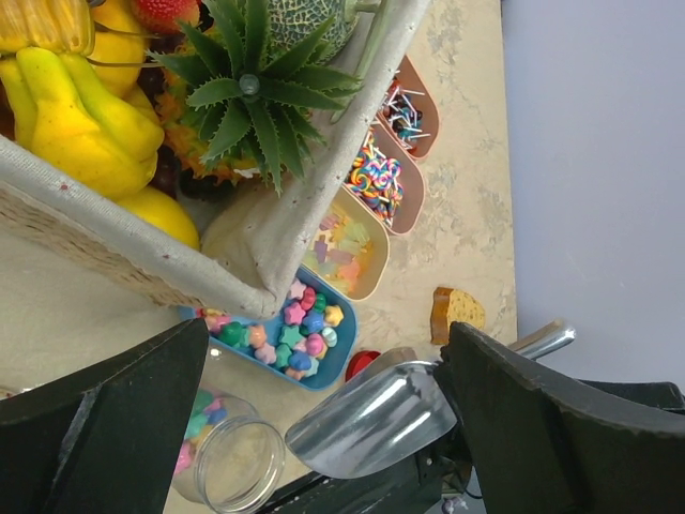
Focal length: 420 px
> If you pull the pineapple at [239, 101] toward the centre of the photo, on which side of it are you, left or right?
Right
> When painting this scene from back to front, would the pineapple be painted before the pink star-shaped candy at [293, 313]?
No
